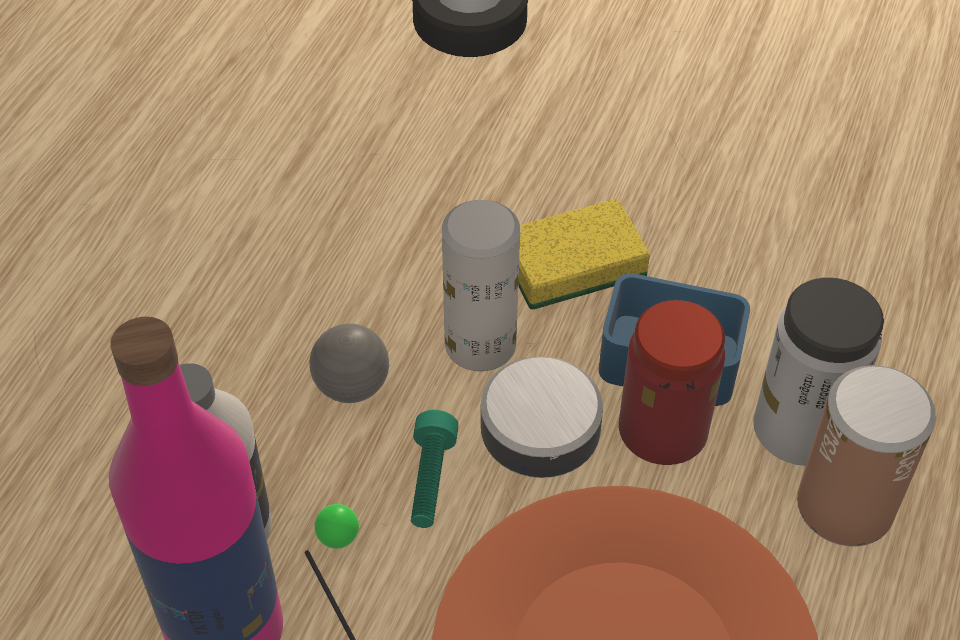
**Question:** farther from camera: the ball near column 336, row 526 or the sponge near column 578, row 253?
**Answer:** The sponge

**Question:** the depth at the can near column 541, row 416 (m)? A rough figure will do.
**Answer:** About 1.01 m

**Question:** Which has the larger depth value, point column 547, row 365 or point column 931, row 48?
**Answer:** Point column 931, row 48

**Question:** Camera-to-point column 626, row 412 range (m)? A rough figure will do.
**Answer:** About 1.01 m

